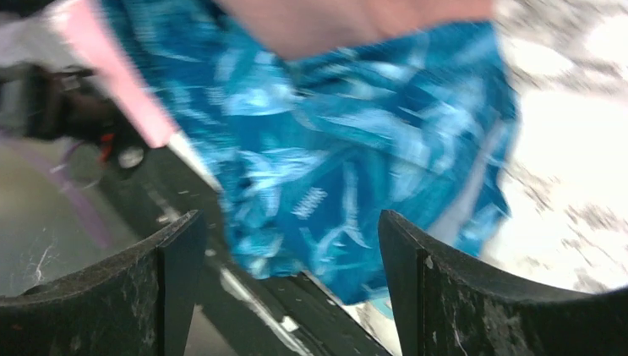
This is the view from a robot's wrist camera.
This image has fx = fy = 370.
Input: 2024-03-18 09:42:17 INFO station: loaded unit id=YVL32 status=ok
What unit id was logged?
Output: The logged unit id is YVL32.
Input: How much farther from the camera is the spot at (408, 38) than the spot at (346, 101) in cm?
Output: 3.9
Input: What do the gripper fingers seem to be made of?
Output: Black plastic or rubber
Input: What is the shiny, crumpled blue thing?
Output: It looks like a crumpled piece of thin fabric or plastic.
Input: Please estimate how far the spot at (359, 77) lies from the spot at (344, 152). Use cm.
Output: 6.1
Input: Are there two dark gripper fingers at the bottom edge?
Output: Yes, two dark gripper fingers reach in from the bottom edge.
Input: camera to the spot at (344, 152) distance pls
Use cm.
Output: 25.6
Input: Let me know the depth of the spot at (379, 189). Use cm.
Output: 25.4
